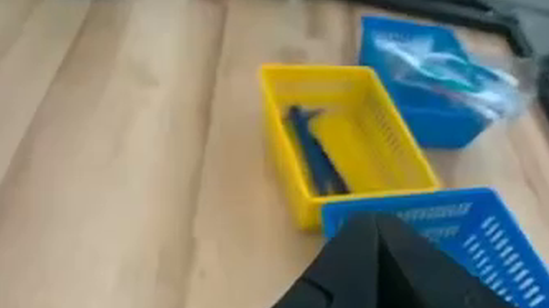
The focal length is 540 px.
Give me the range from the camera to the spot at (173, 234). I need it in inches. 15.6 inches.
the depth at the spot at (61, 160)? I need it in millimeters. 421 millimeters.
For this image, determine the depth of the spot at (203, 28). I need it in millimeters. 579 millimeters.
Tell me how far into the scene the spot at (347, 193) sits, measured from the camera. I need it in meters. 0.442 meters.
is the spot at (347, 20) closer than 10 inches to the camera No.
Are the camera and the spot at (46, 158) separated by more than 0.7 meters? No.
